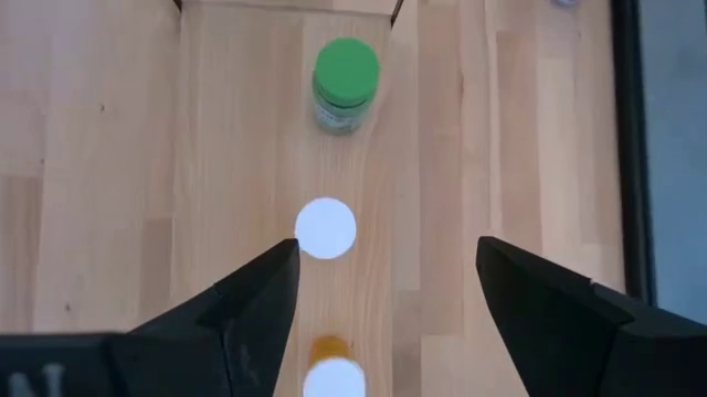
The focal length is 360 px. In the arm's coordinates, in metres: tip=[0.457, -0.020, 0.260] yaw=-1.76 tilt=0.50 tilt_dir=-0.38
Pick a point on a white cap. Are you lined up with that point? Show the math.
White cap: pixel (335, 379)
Spot straight below the gripper: (346, 251)
Offset right in the picture ≈ -0.007 m
Offset up in the picture ≈ -0.093 m
Picture right, in the arm's axes = (cos(yaw), sin(yaw)) = (cos(-1.76), sin(-1.76)) = (-0.188, -0.982)
Picture up, in the arm's axes = (-sin(yaw), cos(yaw)) = (0.982, -0.188)
Move = offset right · picture right + offset up · picture up = -0.007 · (-0.188, -0.982) + (-0.093) · (0.982, -0.188) = (-0.090, 0.024) m
Target = tip + move = (0.457, -0.020) + (-0.090, 0.024) = (0.367, 0.004) m
Distance to move = √((-0.090)² + 0.024²) = 0.093 m
Lined up (within 0.02 m)? 0.093 ≥ 0.02, so no
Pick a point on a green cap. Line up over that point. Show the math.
Green cap: pixel (347, 70)
Spot straight below the gripper: (346, 251)
Offset right in the picture ≈ -0.003 m
Offset up in the picture ≈ 0.124 m
Picture right, in the arm's axes = (cos(yaw), sin(yaw)) = (cos(-1.76), sin(-1.76)) = (-0.188, -0.982)
Picture up, in the arm's axes = (-sin(yaw), cos(yaw)) = (0.982, -0.188)
Move = offset right · picture right + offset up · picture up = -0.003 · (-0.188, -0.982) + 0.124 · (0.982, -0.188) = (0.122, -0.020) m
Target = tip + move = (0.457, -0.020) + (0.122, -0.020) = (0.579, -0.040) m
Distance to move = √(0.122² + (-0.020)²) = 0.124 m
Lined up already (within 0.02 m)? 0.124 ≥ 0.02, so no
